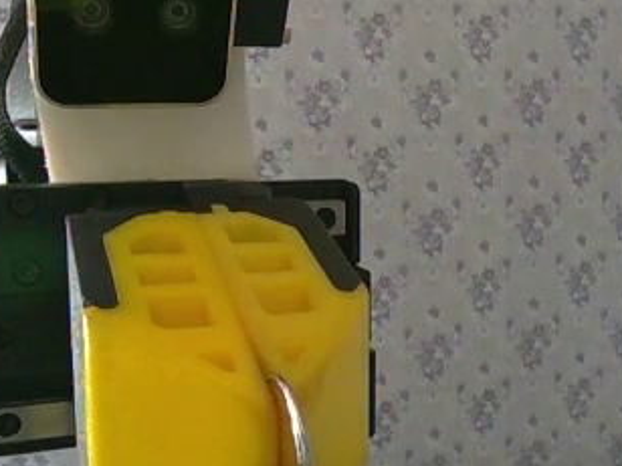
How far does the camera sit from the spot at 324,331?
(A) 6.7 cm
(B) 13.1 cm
B
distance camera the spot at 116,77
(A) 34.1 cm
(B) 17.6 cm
B
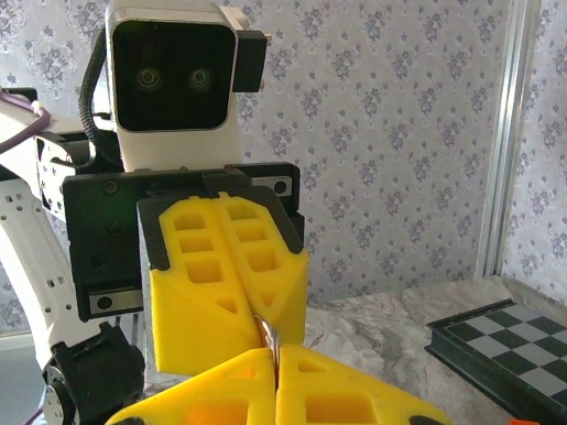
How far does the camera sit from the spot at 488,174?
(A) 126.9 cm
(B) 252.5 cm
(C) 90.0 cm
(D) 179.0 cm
C
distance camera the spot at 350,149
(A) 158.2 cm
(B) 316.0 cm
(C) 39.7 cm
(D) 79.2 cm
D
